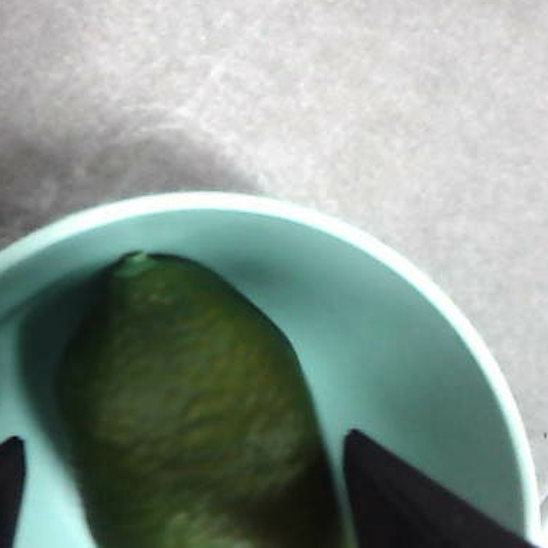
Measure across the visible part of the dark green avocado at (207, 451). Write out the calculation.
Physical span ≈ 4.5 cm
Edge pixels: (80, 485), (317, 422)
Apparent span = √((317 - 80)² + (485 - 422)²) = 245 px
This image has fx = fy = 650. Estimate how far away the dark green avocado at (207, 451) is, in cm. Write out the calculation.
Depth = focal length × physical span / apparent span = 650 × 4.5 / 245 = 11.9 cm
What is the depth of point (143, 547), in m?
0.111
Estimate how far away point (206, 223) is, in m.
0.115
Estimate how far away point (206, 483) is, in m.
0.109
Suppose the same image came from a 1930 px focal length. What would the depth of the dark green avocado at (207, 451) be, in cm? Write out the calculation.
Depth = focal length × physical span / apparent span = 1930 × 4.5 / 245 = 35.4 cm
